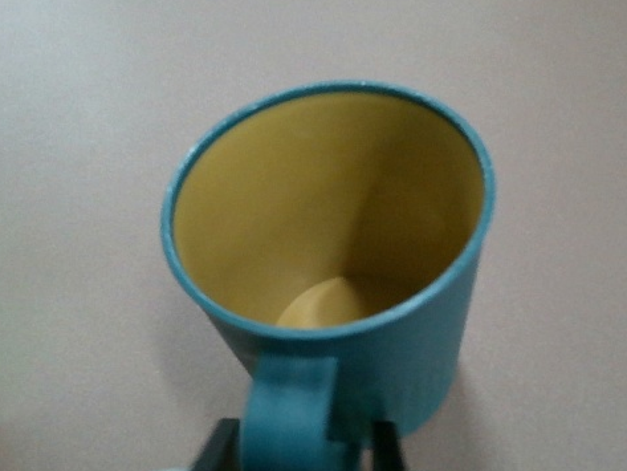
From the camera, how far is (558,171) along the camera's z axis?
0.795ft

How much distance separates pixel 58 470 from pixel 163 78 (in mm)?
244

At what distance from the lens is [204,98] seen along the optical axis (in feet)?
1.06

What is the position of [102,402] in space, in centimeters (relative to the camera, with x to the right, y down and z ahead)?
(-8.4, 6.7, 20.3)

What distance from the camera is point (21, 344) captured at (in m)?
0.23

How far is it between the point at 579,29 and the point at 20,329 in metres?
0.34

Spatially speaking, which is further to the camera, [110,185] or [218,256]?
[110,185]

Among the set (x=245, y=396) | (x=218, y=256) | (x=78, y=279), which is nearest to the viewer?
(x=218, y=256)

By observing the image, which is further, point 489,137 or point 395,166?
point 489,137

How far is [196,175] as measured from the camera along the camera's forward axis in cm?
14.1

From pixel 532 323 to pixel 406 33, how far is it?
21.5 cm

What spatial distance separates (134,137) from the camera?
0.31 metres

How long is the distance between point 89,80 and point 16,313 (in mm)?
182

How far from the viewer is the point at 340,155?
0.533 feet

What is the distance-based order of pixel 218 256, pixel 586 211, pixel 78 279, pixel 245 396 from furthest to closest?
pixel 78 279 → pixel 586 211 → pixel 245 396 → pixel 218 256

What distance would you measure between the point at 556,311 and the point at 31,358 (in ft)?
0.72

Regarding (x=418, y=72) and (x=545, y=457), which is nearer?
(x=545, y=457)

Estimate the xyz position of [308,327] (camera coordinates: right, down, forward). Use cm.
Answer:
(-0.2, 3.7, 20.8)

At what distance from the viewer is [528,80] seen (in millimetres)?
288

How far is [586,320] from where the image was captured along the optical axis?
192 millimetres

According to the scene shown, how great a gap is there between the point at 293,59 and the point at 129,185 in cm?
13.2

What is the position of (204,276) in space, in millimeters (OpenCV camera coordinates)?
(-30, 12, 143)

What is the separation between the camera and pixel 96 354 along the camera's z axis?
21.8 cm
